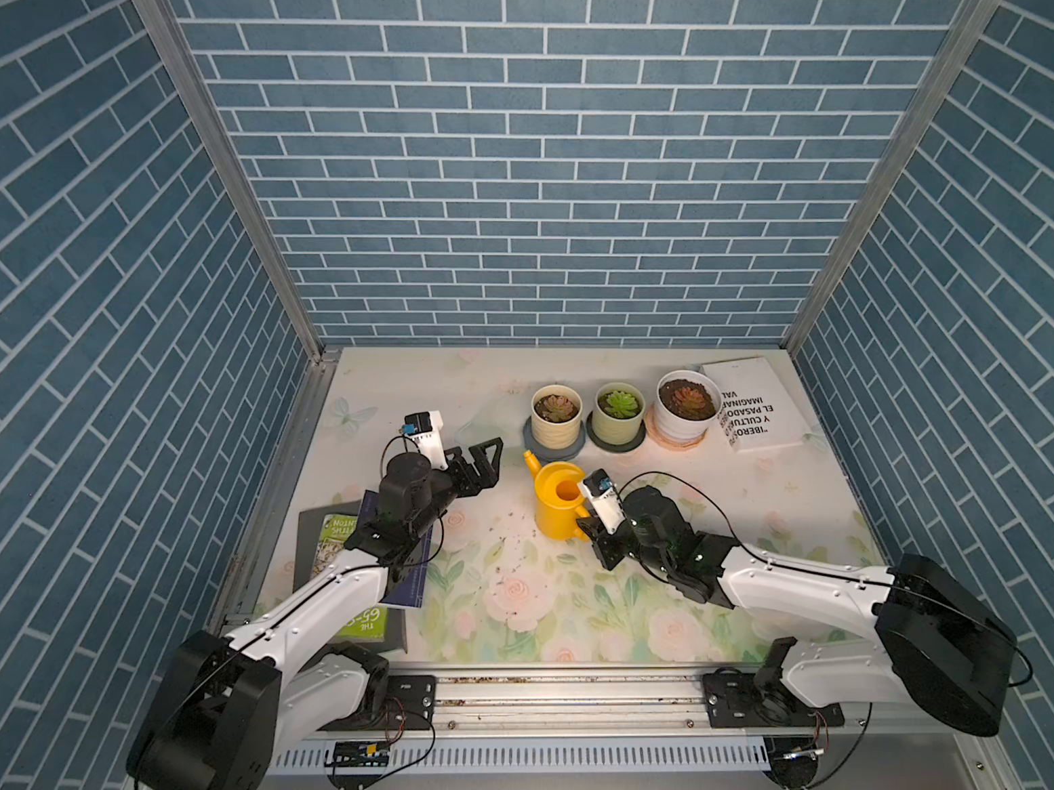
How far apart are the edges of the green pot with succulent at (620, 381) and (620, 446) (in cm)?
13.5
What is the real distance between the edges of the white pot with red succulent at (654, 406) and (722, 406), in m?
0.15
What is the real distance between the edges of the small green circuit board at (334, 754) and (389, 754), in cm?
8.0
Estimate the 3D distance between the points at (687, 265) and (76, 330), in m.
1.04
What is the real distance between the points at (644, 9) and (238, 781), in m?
1.03
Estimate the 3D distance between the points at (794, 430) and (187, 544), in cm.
114.4
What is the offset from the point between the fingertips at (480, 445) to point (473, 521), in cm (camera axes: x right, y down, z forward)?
-2.5, 15.6, 11.1
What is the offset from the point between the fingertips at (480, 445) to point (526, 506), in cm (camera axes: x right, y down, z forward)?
7.5, 13.1, 12.5
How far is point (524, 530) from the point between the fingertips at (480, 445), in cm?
21.1
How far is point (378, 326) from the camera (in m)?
1.21
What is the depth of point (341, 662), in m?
0.64
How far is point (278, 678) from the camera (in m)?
0.42
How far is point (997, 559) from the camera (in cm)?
72.4
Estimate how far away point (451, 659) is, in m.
0.79
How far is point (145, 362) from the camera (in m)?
0.72
